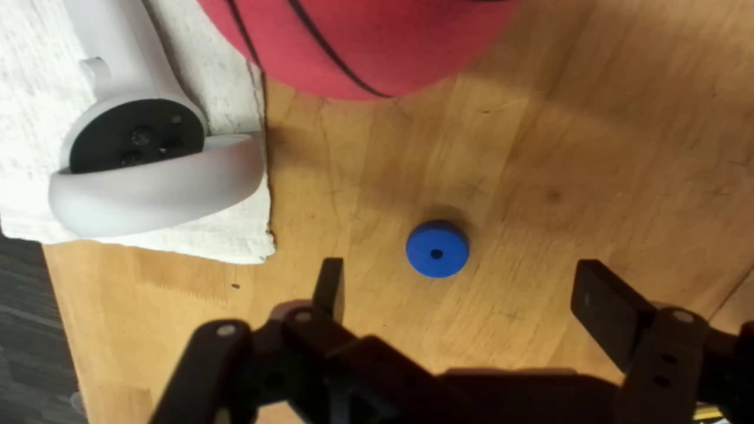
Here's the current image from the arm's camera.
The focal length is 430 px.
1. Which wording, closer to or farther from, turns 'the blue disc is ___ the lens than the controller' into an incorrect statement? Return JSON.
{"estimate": "closer to"}
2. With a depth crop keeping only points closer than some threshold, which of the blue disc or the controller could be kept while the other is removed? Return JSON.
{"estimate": "the controller"}
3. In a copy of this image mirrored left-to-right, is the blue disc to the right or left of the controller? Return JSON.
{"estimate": "left"}
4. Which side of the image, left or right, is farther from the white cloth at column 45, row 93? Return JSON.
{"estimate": "right"}
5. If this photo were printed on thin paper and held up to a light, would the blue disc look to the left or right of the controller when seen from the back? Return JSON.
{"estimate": "left"}
